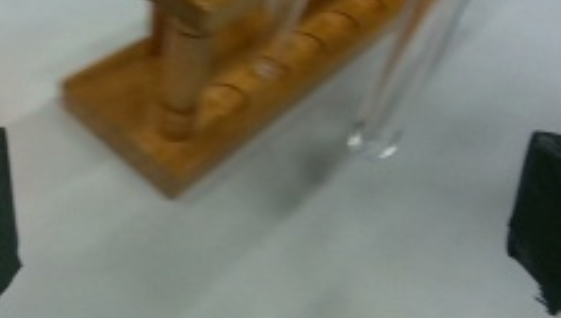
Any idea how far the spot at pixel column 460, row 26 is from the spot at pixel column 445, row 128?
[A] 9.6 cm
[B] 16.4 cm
A

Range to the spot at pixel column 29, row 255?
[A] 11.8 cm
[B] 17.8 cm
B

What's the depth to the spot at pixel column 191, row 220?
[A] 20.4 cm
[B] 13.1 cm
A

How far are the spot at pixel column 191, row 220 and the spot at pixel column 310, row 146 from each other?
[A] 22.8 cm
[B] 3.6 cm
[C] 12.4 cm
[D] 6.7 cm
D

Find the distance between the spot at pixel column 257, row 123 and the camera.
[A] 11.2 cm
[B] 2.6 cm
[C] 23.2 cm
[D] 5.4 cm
C

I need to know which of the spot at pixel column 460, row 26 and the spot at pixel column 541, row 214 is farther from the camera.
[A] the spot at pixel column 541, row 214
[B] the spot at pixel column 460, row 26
B

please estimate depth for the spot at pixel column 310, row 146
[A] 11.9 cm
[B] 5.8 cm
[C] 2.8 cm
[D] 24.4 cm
D

